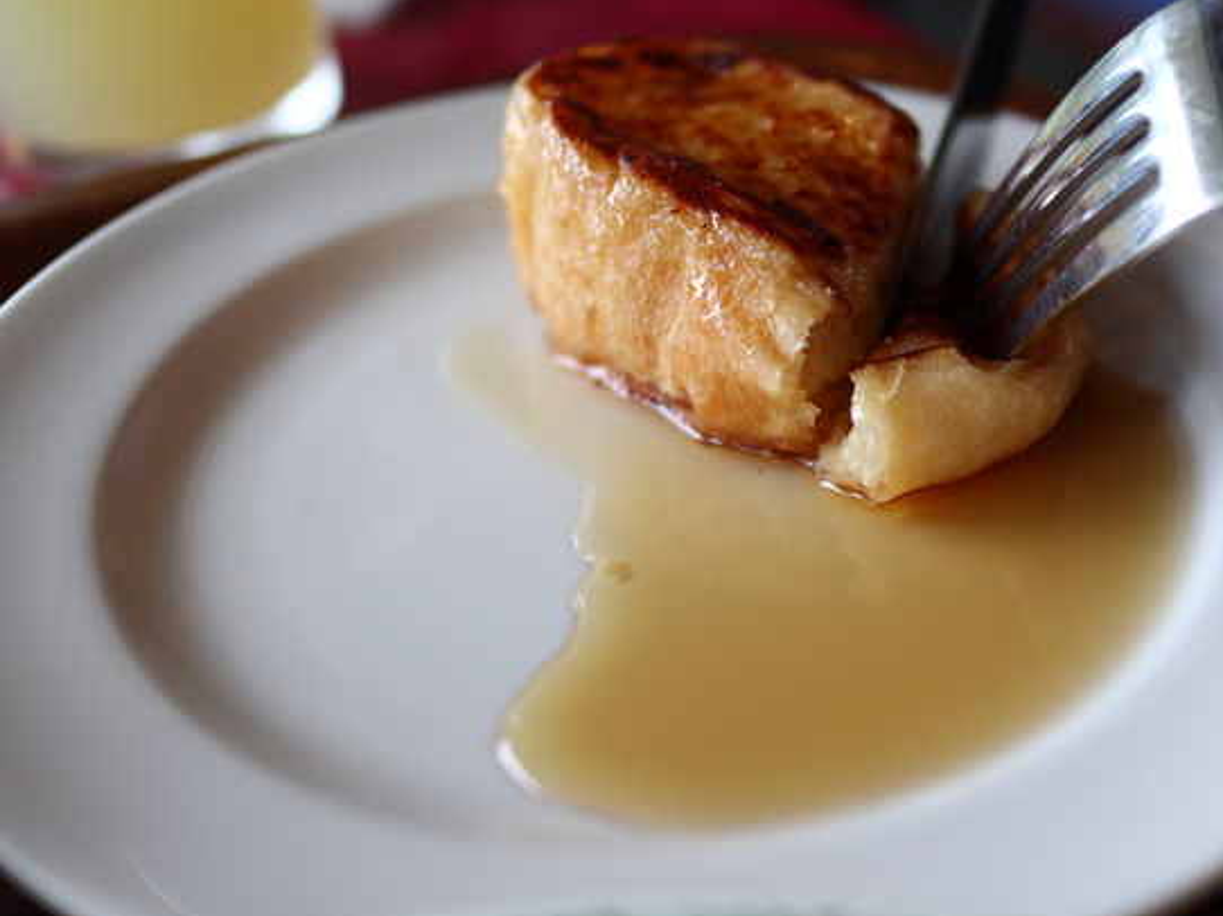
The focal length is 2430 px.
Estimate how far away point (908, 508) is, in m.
0.310
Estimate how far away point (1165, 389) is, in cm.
32.3
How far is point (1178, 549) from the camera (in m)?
0.297
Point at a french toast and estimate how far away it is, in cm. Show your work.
Position in the image: (754, 265)
Edge pixels: (515, 84), (1012, 454)
Span in the image = sqrt((1012 - 515)^2 + (454 - 84)^2) = 620 px
Physical span ≈ 8.2 cm
Distance from the camera = focal length * physical span / span in the image = 2430 * 8.2 / 620 = 32.1 cm
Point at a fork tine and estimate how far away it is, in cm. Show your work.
Position in the image: (1066, 260)
Edge pixels: (987, 341), (1156, 170)
Span in the image = sqrt((1156 - 987)^2 + (341 - 170)^2) = 240 px
Physical span ≈ 3.1 cm
Distance from the camera = focal length * physical span / span in the image = 2430 * 3.1 / 240 = 31.4 cm
